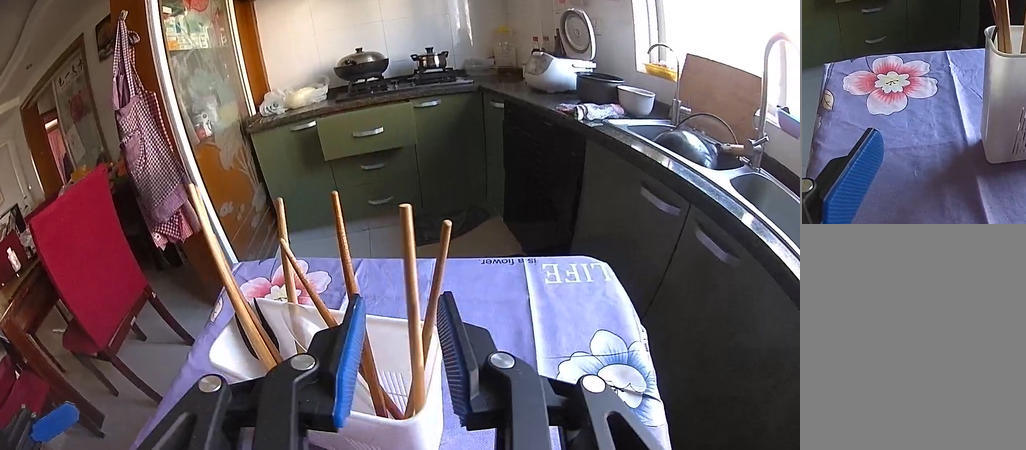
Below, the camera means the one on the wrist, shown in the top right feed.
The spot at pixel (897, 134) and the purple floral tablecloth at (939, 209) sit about 12.9 centimetres from each other.
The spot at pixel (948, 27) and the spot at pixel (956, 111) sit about 159.2 centimetres from each other.
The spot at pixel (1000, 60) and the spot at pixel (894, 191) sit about 18.9 centimetres from each other.
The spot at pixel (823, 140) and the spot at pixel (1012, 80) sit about 27.2 centimetres from each other.
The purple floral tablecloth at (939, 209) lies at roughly 27.6 centimetres from the camera.
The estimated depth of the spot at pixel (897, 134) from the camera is 36.9 centimetres.
